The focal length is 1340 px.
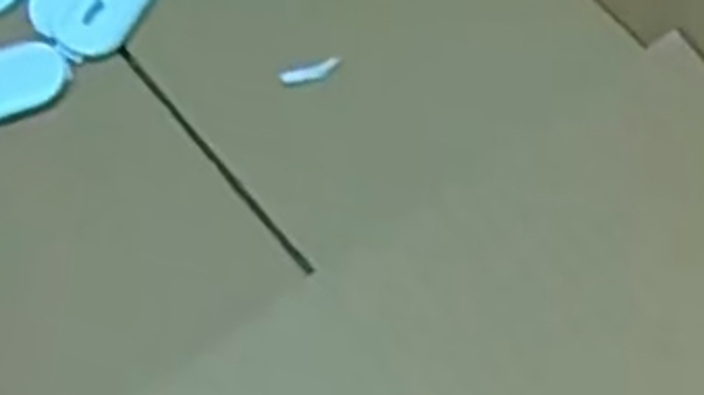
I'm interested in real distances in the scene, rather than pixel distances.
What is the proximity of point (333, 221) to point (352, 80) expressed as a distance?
0.041 m

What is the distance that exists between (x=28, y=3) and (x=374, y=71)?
0.302 ft

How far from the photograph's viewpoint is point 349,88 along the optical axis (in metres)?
0.332

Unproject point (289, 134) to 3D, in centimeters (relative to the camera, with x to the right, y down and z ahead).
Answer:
(-1.5, -1.5, 32.7)

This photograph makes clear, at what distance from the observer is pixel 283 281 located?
30.2cm

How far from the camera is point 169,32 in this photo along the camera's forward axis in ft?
1.131

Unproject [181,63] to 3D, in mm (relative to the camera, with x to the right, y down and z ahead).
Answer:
(-43, -34, 341)

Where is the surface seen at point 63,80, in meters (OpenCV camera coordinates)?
(-0.072, -0.029, 0.334)

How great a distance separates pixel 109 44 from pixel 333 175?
0.070 meters

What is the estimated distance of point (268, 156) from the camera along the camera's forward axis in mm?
324

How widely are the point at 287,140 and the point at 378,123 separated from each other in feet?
0.073

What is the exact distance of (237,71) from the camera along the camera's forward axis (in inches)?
13.30

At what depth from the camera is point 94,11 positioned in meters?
0.341

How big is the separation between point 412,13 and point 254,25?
4.0 centimetres

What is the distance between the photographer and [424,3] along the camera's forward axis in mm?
339

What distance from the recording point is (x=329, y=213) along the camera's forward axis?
31.3 centimetres

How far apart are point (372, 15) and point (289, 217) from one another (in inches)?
2.38

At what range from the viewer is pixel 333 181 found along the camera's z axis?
0.319 m
